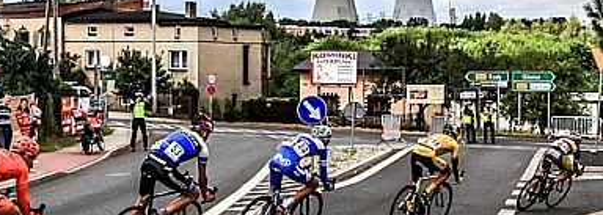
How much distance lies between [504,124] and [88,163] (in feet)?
119

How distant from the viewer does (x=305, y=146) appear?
1461cm

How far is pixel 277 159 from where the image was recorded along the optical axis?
574 inches

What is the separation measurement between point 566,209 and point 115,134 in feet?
79.3

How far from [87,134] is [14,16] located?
4936 centimetres

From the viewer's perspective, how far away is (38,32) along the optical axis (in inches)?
3019

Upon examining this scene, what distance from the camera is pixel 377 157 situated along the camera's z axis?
31509 mm

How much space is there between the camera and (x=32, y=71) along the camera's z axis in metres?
36.8

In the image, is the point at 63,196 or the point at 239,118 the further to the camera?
the point at 239,118

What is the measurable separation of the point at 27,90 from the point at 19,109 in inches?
267

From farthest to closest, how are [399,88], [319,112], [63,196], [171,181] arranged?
[399,88]
[319,112]
[63,196]
[171,181]

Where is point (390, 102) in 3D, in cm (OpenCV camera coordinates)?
(473, -25, 6465)

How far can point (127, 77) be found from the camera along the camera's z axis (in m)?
72.4

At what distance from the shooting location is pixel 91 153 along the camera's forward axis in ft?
105

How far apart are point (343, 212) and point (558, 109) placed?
140ft

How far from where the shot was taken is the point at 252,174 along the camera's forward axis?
26.6 metres

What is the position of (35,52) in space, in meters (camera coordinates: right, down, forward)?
(-8.41, -1.74, 37.65)

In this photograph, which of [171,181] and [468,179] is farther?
[468,179]

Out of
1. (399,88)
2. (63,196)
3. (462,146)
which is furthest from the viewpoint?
(399,88)

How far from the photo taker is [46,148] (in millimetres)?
32726

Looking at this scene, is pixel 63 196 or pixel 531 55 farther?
pixel 531 55

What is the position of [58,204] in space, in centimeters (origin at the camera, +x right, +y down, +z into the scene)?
(-402, 162, 1974)

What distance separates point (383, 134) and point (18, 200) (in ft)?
95.3
